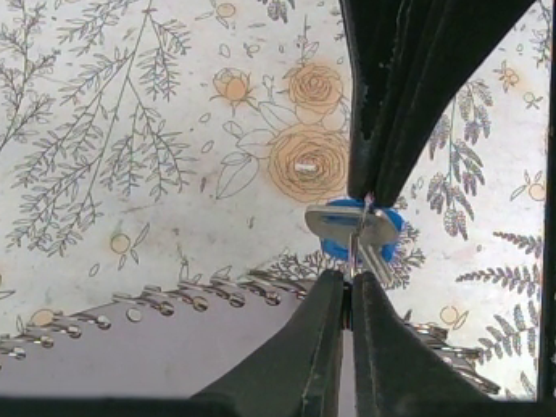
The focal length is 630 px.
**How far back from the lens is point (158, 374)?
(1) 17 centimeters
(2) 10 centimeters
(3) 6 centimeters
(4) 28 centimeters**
(1) 17 centimeters

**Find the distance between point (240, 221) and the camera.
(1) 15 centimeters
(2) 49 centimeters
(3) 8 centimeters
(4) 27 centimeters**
(4) 27 centimeters

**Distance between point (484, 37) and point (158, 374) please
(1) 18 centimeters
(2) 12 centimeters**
(2) 12 centimeters

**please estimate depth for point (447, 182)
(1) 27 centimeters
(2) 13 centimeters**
(1) 27 centimeters

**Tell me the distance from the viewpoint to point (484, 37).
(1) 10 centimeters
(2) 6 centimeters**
(1) 10 centimeters

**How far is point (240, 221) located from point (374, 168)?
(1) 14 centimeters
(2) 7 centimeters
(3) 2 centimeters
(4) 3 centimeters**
(1) 14 centimeters

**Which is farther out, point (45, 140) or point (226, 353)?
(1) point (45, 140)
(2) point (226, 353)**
(1) point (45, 140)

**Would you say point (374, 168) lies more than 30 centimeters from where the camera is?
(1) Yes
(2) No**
(2) No

